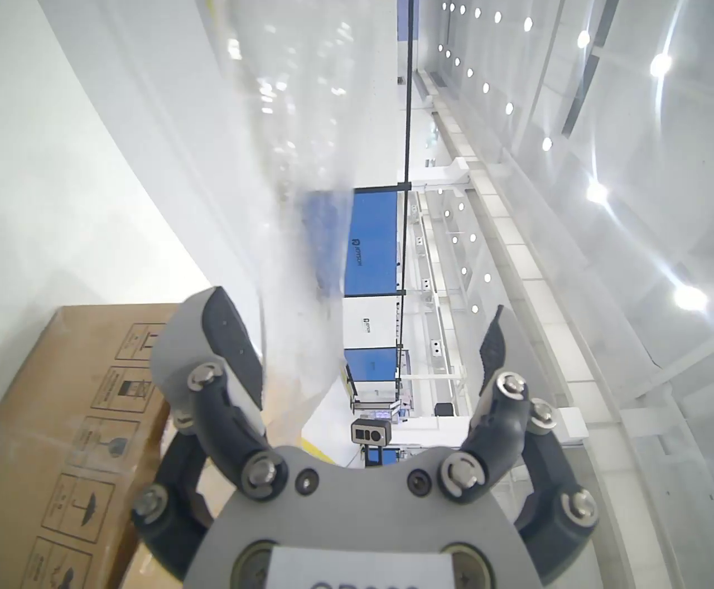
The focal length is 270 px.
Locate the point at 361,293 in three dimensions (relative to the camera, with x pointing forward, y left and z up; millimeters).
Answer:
(3510, 35, 12)

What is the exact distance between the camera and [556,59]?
5.823m

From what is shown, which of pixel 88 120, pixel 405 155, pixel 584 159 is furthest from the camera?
pixel 584 159

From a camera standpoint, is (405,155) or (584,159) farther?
(584,159)

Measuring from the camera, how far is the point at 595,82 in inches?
198.69

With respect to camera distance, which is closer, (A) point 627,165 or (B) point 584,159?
(A) point 627,165

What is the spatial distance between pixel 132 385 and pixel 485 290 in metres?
8.625

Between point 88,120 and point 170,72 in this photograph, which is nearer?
point 88,120

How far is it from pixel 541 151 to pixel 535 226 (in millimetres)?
1960

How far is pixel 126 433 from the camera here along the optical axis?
0.167 metres

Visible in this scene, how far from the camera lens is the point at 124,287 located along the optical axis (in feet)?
1.025

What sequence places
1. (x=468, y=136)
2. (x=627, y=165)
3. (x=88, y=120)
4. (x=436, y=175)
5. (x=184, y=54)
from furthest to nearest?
(x=468, y=136), (x=436, y=175), (x=627, y=165), (x=184, y=54), (x=88, y=120)

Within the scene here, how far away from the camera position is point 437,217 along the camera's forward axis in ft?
29.290

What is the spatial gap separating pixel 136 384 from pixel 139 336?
0.043 m

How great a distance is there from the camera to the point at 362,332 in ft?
13.865

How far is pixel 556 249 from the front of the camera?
21.917 ft

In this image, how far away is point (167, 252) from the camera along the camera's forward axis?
0.378 meters

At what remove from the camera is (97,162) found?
0.914 feet

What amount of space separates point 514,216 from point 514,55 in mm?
4291

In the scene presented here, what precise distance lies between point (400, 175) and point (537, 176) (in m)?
6.981

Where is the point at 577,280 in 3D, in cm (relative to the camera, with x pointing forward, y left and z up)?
(621.5, -510.6, 34.0)

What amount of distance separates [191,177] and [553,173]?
819.0 centimetres

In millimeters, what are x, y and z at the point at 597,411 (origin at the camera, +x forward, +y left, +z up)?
(5611, -5173, -2622)
